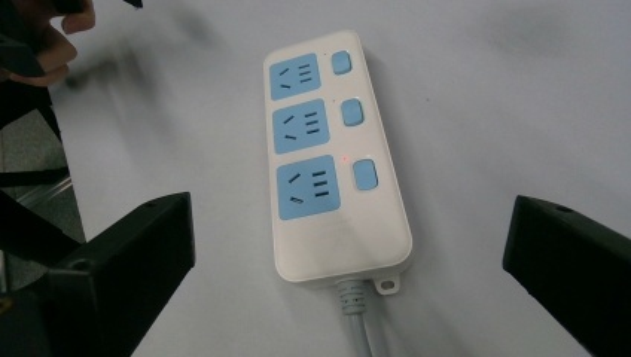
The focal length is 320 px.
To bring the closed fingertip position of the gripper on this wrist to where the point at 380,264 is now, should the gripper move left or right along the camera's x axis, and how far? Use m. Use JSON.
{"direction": "right", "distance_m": 0.022}

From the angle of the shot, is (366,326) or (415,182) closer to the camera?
(366,326)

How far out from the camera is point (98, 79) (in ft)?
1.093

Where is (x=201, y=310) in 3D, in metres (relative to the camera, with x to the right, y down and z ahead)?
(-0.069, 0.080, 0.196)

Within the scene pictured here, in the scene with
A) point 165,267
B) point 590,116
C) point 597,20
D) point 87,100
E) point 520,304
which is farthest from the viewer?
point 87,100

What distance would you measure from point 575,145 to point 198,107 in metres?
0.266

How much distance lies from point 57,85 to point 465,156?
1.348 ft

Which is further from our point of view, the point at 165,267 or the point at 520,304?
the point at 520,304

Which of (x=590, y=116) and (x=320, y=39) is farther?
(x=320, y=39)

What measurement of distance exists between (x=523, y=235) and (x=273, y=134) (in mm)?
148

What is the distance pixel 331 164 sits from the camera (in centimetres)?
18.2

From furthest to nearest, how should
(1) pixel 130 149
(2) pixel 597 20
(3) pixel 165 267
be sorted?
1. (1) pixel 130 149
2. (2) pixel 597 20
3. (3) pixel 165 267

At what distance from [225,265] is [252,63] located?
17.3 centimetres

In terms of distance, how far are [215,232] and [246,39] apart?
184 mm

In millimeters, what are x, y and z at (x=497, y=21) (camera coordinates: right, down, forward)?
(132, -114, 232)

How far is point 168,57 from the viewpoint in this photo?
0.318m

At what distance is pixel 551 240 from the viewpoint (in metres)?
0.077

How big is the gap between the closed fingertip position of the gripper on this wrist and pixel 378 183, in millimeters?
63

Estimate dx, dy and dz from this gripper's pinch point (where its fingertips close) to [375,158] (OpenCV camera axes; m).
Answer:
(0.024, -0.017, 0.064)

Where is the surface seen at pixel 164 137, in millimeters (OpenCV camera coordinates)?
(-126, -34, 270)

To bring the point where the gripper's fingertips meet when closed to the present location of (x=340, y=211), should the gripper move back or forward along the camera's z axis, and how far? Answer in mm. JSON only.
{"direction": "forward", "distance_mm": 56}

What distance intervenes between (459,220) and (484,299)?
0.042 m

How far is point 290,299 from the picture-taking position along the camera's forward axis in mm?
185

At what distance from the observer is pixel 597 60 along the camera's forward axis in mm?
199

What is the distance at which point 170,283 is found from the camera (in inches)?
3.13

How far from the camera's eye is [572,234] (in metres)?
0.071

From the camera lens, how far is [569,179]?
6.86 inches
